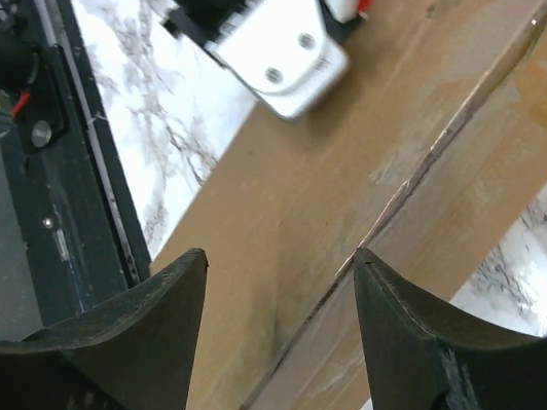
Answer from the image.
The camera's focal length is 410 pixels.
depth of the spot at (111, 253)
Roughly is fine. 42 centimetres
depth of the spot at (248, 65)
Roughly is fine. 17 centimetres
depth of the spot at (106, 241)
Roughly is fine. 42 centimetres
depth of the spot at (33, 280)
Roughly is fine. 46 centimetres
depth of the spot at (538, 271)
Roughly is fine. 25 centimetres
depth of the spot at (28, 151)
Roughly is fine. 48 centimetres
